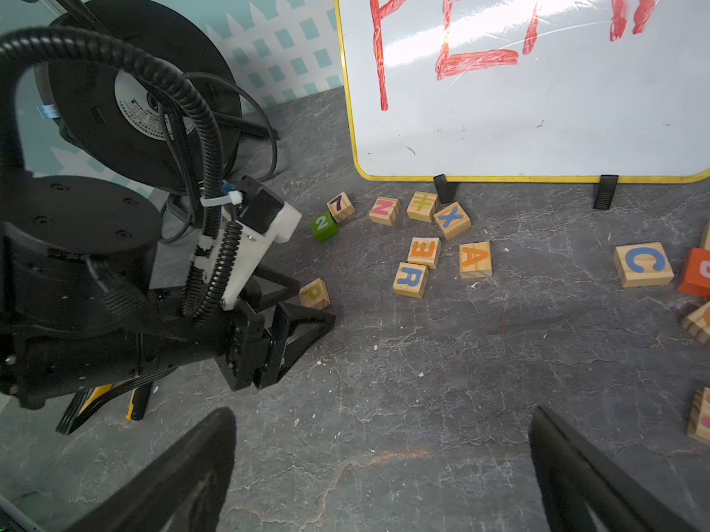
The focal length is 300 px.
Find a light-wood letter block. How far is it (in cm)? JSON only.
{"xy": [642, 263], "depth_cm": 23.8}
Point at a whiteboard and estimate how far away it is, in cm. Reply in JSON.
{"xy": [529, 90], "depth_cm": 27.7}
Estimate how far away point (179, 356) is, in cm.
21.3
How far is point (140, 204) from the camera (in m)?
0.170
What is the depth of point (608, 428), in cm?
21.0
